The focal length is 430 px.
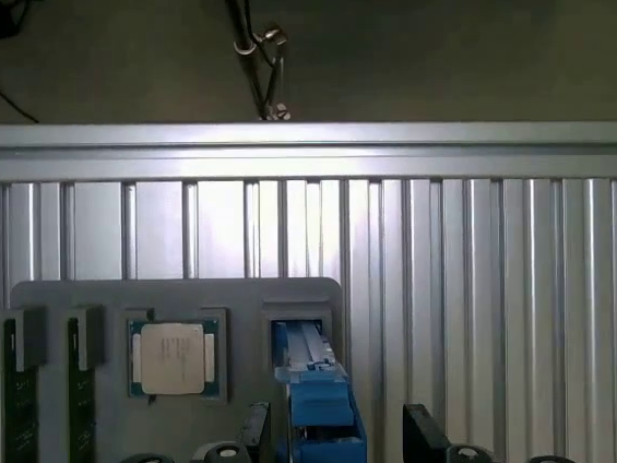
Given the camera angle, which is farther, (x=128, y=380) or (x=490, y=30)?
(x=490, y=30)

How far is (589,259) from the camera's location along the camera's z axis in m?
0.282

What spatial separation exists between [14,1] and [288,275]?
1.263 metres

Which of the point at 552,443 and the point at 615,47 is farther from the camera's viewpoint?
the point at 615,47

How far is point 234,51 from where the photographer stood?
112.3 centimetres

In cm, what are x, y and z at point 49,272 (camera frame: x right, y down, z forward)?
(-16.5, 2.6, 26.8)

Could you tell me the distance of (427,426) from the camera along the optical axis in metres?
0.113

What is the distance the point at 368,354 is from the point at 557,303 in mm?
129

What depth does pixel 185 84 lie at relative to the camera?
1.114 m

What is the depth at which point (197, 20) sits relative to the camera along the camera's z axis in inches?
44.33

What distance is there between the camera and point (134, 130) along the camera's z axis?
0.274 meters

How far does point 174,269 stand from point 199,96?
0.941 meters

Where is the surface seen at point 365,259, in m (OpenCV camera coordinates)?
(0.036, 0.018, 0.276)

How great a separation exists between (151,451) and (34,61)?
1.187 metres

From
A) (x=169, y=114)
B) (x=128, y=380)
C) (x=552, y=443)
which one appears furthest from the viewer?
(x=169, y=114)

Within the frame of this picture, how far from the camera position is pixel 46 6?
1.114 meters

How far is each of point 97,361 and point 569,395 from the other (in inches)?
11.69

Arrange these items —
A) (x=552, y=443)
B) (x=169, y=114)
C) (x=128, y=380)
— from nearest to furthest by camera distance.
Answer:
1. (x=128, y=380)
2. (x=552, y=443)
3. (x=169, y=114)

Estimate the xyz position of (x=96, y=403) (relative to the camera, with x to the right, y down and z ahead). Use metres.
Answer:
(-0.129, 0.105, 0.255)

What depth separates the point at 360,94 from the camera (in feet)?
3.658

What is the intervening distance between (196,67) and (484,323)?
1.051 metres

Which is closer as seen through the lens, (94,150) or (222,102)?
(94,150)

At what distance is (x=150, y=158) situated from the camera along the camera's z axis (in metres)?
0.275
